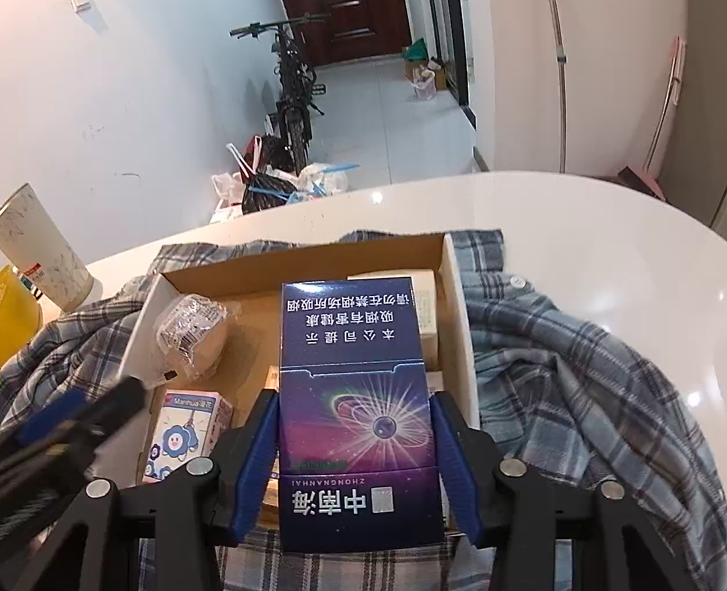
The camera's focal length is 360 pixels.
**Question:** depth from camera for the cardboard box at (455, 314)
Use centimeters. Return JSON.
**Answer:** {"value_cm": 20.4}

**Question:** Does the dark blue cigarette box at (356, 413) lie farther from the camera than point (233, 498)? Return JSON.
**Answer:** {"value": true}

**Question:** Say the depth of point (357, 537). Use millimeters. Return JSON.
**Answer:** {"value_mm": 85}

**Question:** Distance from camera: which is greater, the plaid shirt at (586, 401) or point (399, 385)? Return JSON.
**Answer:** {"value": "plaid shirt at (586, 401)"}

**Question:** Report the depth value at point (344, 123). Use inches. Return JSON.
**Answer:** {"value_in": 87.2}

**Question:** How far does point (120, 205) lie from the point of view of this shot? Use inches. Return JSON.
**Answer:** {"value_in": 35.9}

